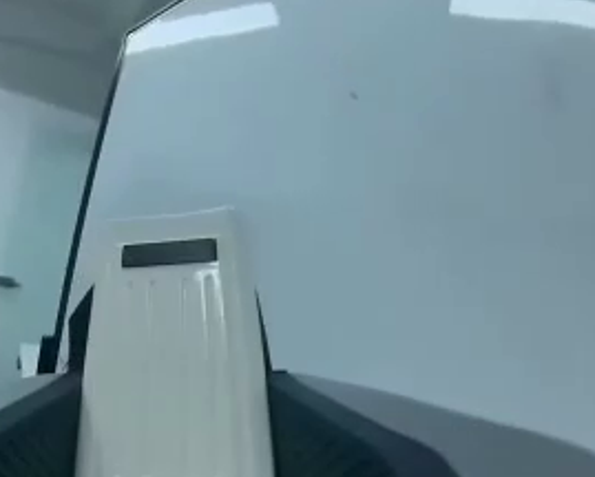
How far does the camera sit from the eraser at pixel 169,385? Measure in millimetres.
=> Estimated at 84 mm.
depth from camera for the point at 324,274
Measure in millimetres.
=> 268 mm from the camera.
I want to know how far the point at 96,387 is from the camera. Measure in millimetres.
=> Around 78 mm.
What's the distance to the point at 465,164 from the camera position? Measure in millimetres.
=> 238 mm.
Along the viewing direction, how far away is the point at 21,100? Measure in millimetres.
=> Maybe 1866 mm.
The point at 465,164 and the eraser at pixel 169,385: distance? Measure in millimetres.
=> About 235 mm, straight-line.
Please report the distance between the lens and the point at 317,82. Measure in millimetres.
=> Depth: 305 mm.
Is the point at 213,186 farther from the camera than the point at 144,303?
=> Yes.
